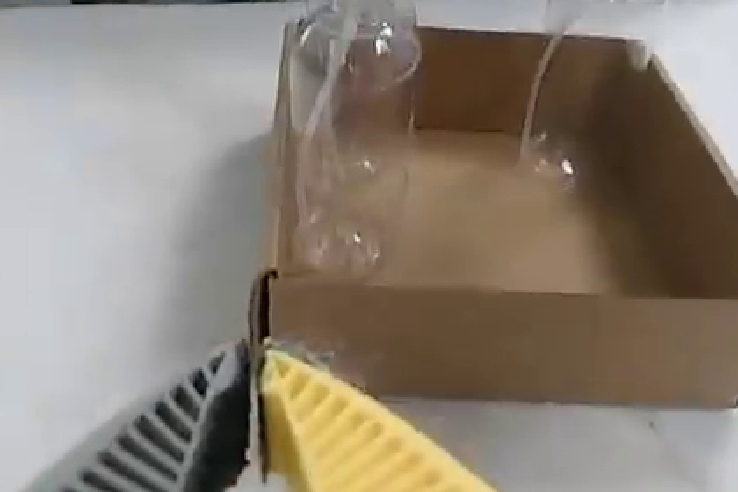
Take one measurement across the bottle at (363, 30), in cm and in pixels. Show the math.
True span ≈ 4.2 cm
Opposite edges: (301, 25), (417, 36)
Apparent span = √((417 - 301)² + (36 - 25)²) = 117 px
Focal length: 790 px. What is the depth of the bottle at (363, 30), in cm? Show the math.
Distance from the camera = focal length × true span / apparent span = 790 × 4.2 / 117 = 28.4 cm
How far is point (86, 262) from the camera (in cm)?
33.9
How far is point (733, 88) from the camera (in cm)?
45.4
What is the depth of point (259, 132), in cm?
42.1
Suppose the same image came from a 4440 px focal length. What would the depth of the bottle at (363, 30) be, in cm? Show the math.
Distance from the camera = focal length × true span / apparent span = 4440 × 4.2 / 117 = 159.4 cm
